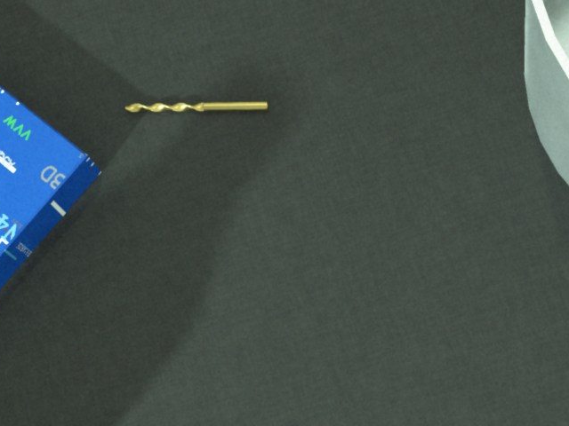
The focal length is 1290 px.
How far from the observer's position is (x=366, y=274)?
1.633 feet

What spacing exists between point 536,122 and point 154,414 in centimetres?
18.4

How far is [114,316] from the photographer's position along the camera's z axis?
1.663ft

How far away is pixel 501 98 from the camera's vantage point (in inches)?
20.12

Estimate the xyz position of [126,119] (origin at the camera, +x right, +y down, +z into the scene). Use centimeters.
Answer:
(-6.5, -3.9, 53.2)

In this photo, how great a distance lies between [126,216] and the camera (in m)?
0.52

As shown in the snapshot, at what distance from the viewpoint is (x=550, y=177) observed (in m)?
0.50

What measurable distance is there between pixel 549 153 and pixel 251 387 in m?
0.14

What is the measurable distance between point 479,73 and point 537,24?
0.306 ft

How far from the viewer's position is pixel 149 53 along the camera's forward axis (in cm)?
53.9

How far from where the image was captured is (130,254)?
0.51m

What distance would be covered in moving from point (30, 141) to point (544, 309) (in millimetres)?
209

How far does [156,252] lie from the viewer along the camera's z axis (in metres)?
0.51

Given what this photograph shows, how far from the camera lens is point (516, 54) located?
516 millimetres

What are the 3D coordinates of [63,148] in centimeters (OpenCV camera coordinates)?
(-8.7, -2.5, 50.8)

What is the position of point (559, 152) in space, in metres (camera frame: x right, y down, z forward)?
(0.101, -0.022, 0.478)
